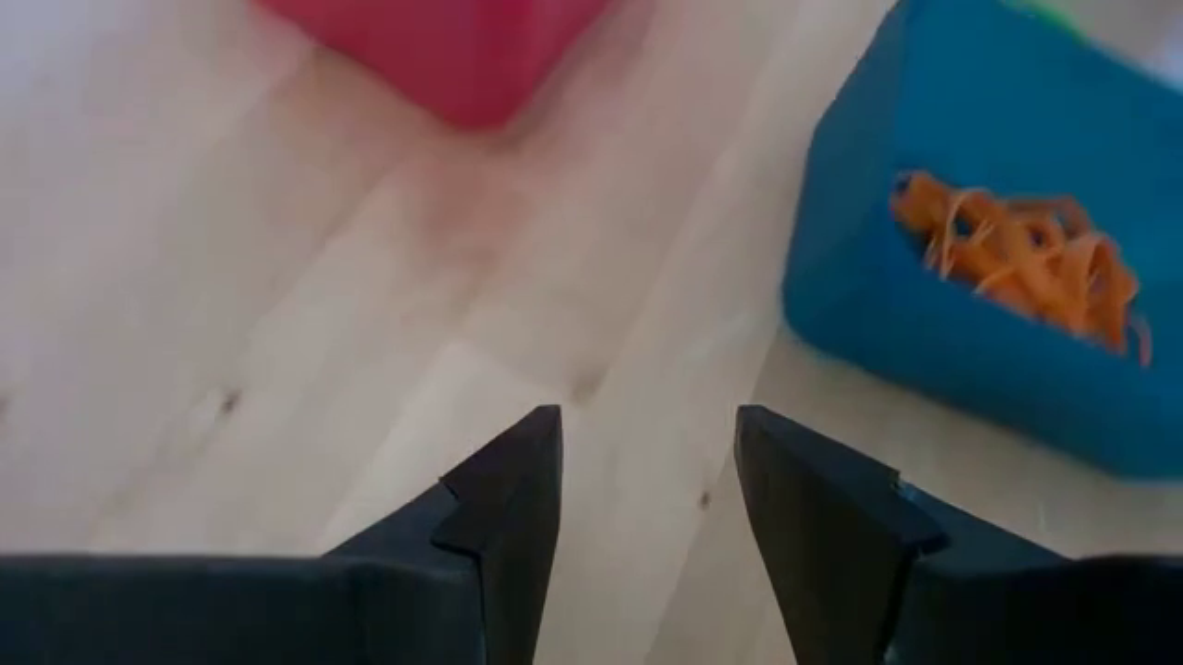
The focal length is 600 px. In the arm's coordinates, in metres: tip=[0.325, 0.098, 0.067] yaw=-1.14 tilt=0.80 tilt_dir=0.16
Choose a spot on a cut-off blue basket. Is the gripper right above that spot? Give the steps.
Cut-off blue basket: at (984, 100)
Going straight down, the gripper lands at: (564, 502)
Gap right in the image ≈ 0.154 m
Gap up in the image ≈ 0.153 m
Image right, in the arm's axes = (cos(yaw), sin(yaw)) = (cos(-1.14), sin(-1.14)) = (0.418, -0.909)
Image up, in the arm's axes = (-sin(yaw), cos(yaw)) = (0.909, 0.418)
Move = gap right × image right + gap up × image up = 0.154 × (0.418, -0.909) + 0.153 × (0.909, 0.418) = (0.203, -0.076) m
Goal = tip + move = (0.325, 0.098) + (0.203, -0.076) = (0.528, 0.022) m
Distance to move = √(0.203² + (-0.076)²) = 0.217 m
Lined up (within 0.02 m)? 0.217 ≥ 0.02, so no
